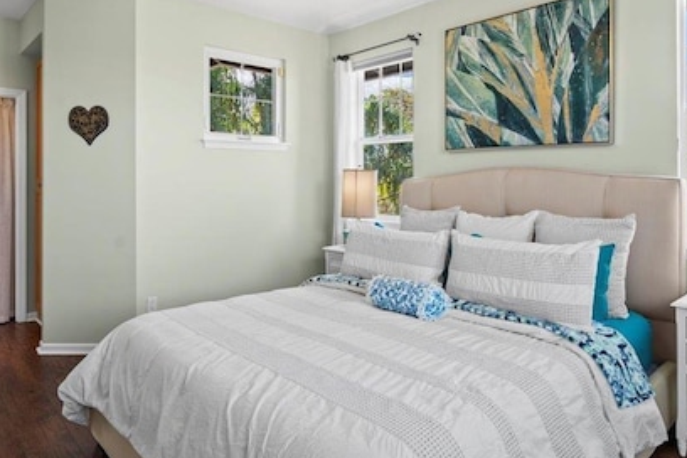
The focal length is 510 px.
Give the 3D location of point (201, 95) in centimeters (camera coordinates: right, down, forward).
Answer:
(-114, -110, 419)

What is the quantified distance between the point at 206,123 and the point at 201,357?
272 cm

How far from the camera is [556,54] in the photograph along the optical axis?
301 centimetres

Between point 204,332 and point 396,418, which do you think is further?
point 204,332

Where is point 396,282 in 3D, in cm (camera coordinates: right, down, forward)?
(27, 26, 259)

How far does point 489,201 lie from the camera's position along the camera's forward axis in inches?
129

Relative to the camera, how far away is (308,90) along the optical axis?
15.7 ft

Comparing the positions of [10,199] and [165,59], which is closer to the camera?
[165,59]

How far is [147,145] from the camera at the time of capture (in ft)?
13.0

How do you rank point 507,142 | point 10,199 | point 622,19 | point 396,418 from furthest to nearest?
1. point 10,199
2. point 507,142
3. point 622,19
4. point 396,418

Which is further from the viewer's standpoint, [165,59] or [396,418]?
[165,59]

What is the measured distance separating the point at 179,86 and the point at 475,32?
2.32m

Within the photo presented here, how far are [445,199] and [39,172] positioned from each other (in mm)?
3723

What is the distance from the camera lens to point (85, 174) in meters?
3.97

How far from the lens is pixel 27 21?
443 cm

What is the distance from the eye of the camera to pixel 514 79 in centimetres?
325

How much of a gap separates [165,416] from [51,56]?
314 centimetres

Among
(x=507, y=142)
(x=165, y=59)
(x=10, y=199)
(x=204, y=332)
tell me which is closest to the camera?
(x=204, y=332)

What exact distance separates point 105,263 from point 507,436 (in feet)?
11.1

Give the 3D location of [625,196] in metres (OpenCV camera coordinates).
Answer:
(1.51, -0.18, 2.61)

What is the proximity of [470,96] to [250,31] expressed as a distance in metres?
2.07

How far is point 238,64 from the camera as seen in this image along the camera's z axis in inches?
174

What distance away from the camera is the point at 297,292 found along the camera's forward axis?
9.77ft
